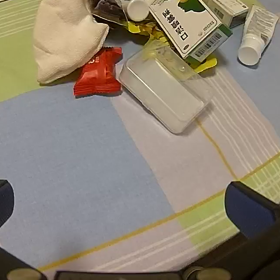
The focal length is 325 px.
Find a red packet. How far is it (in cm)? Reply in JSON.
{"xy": [98, 77], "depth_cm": 32.5}
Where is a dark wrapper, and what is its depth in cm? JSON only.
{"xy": [105, 7], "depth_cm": 34.5}
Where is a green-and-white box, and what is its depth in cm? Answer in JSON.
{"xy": [187, 20], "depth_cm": 33.6}
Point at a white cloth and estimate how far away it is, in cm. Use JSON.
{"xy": [66, 37], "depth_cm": 32.5}
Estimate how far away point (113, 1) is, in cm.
37.5
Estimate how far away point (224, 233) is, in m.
0.26
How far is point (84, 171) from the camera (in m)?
0.29
